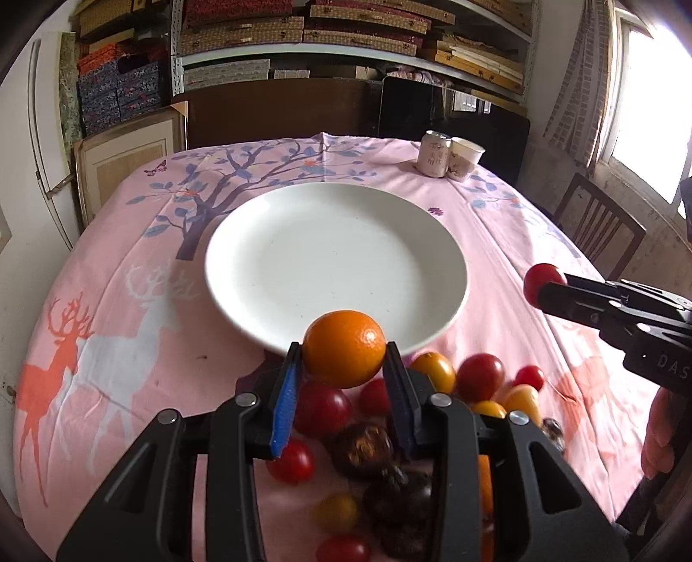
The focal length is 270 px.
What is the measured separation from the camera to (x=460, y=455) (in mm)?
53

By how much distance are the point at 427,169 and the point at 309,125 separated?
31.48 inches

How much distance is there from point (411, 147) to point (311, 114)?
0.64 metres

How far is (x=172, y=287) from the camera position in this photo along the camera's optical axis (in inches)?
9.26

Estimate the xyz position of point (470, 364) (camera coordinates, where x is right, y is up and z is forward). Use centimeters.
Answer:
(9.8, -6.1, 18.0)

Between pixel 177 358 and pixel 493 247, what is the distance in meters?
0.41

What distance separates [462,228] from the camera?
1.200ft

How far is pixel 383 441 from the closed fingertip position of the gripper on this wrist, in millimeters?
70

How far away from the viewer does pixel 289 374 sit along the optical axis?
96 mm

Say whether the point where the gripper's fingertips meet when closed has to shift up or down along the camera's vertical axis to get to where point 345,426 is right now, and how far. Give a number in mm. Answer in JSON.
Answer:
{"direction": "down", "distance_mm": 56}

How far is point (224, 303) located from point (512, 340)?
273 millimetres

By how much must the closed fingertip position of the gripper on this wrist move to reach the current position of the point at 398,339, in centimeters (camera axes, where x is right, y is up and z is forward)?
(4.6, -0.9, 7.7)

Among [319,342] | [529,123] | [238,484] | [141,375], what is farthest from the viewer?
[529,123]

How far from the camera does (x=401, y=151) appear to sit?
0.58m

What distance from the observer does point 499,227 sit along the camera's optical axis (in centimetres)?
38.4

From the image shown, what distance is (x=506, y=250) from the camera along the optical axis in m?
0.34

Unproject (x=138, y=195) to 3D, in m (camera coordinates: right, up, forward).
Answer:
(-0.375, 0.164, 0.362)

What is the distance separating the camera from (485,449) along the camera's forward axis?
6.2 cm

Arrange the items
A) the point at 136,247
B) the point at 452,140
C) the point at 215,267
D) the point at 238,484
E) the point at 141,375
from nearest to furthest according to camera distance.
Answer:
the point at 238,484
the point at 141,375
the point at 215,267
the point at 136,247
the point at 452,140

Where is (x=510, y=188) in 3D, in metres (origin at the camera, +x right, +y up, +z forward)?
(0.391, 0.225, 0.500)

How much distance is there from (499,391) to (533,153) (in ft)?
5.57

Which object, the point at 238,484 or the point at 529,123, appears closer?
the point at 238,484

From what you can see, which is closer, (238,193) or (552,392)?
(552,392)

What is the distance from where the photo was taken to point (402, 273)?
10.77 inches

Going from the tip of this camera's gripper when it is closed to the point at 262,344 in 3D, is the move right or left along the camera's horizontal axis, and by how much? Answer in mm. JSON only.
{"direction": "left", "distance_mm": 53}

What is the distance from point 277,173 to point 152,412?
0.42m

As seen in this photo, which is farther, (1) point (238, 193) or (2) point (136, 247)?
(1) point (238, 193)
